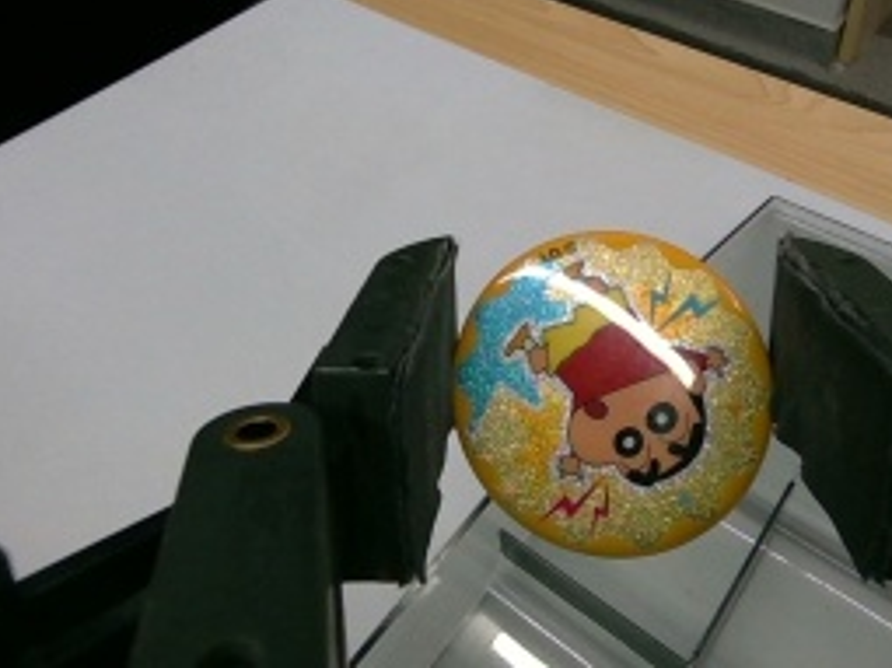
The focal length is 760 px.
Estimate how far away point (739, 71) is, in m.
0.433
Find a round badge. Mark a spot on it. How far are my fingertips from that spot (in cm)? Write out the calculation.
Where the fingertips would meet: pixel (611, 292), depth ≈ 11.2 cm
Round badge: pixel (610, 361), depth ≈ 8.8 cm
Forward = object depth - fingertip depth = 8.8 - 11.2 = -2.4 cm
Right of the fingertips ≈ -0.2 cm
Down from the fingertips ≈ 0.7 cm
Total distance = sqrt(forward^2 + right^2 + down^2) = sqrt((-2.4)^2 + (-0.2)^2 + 0.7^2) = 2.5 cm
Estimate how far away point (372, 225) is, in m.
0.331
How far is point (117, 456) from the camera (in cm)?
25.9
